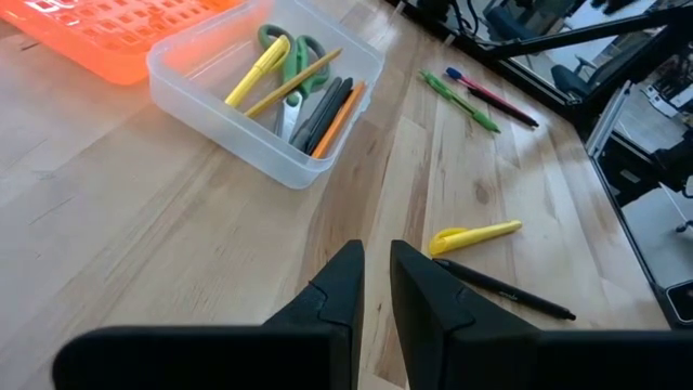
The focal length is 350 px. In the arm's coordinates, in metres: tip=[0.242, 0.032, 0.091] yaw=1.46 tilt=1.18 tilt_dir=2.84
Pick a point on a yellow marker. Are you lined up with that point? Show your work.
Yellow marker: pixel (453, 238)
Going straight down, the gripper lands at: (283, 366)
Gap right in the image ~ 0.123 m
Gap up in the image ~ 0.114 m
Image right, in the arm's axes = (cos(yaw), sin(yaw)) = (cos(1.46), sin(1.46)) = (0.111, 0.994)
Image up, in the arm's axes = (-sin(yaw), cos(yaw)) = (-0.994, 0.111)
Move = gap right * image right + gap up * image up = 0.123 * (0.111, 0.994) + 0.114 * (-0.994, 0.111) = (-0.100, 0.135) m
Goal = tip + move = (0.242, 0.032) + (-0.100, 0.135) = (0.142, 0.167) m
Distance to move = sqrt((-0.100)**2 + 0.135**2) = 0.168 m
Lined up (within 0.02 m)? 0.168 >= 0.02, so no
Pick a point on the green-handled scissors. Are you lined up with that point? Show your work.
Green-handled scissors: pixel (297, 61)
Going straight down, the gripper lands at: (283, 366)
Gap right in the image ~ -0.032 m (measured parallel to the ground, though from here the point appears right of the landing spot)
Gap up in the image ~ 0.263 m
Image right, in the arm's axes = (cos(yaw), sin(yaw)) = (cos(1.46), sin(1.46)) = (0.111, 0.994)
Image up, in the arm's axes = (-sin(yaw), cos(yaw)) = (-0.994, 0.111)
Move = gap right * image right + gap up * image up = -0.032 * (0.111, 0.994) + 0.263 * (-0.994, 0.111) = (-0.265, -0.003) m
Goal = tip + move = (0.242, 0.032) + (-0.265, -0.003) = (-0.023, 0.029) m
Distance to move = sqrt((-0.265)**2 + (-0.003)**2) = 0.265 m
Lined up (within 0.02 m)? 0.265 >= 0.02, so no
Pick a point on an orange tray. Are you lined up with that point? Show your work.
Orange tray: pixel (102, 31)
Going straight down, the gripper lands at: (283, 366)
Gap right in the image ~ -0.170 m
Gap up in the image ~ 0.197 m
Image right, in the arm's axes = (cos(yaw), sin(yaw)) = (cos(1.46), sin(1.46)) = (0.111, 0.994)
Image up, in the arm's axes = (-sin(yaw), cos(yaw)) = (-0.994, 0.111)
Move = gap right * image right + gap up * image up = -0.170 * (0.111, 0.994) + 0.197 * (-0.994, 0.111) = (-0.215, -0.147) m
Goal = tip + move = (0.242, 0.032) + (-0.215, -0.147) = (0.027, -0.115) m
Distance to move = sqrt((-0.215)**2 + (-0.147)**2) = 0.260 m
Lined up (within 0.02 m)? 0.260 >= 0.02, so no
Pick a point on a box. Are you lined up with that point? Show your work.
Box: pixel (200, 60)
Going straight down, the gripper lands at: (283, 366)
Gap right in the image ~ -0.103 m
Gap up in the image ~ 0.198 m
Image right, in the arm's axes = (cos(yaw), sin(yaw)) = (cos(1.46), sin(1.46)) = (0.111, 0.994)
Image up, in the arm's axes = (-sin(yaw), cos(yaw)) = (-0.994, 0.111)
Move = gap right * image right + gap up * image up = -0.103 * (0.111, 0.994) + 0.198 * (-0.994, 0.111) = (-0.208, -0.080) m
Goal = tip + move = (0.242, 0.032) + (-0.208, -0.080) = (0.034, -0.048) m
Distance to move = sqrt((-0.208)**2 + (-0.080)**2) = 0.223 m
Lined up (within 0.02 m)? 0.223 >= 0.02, so no
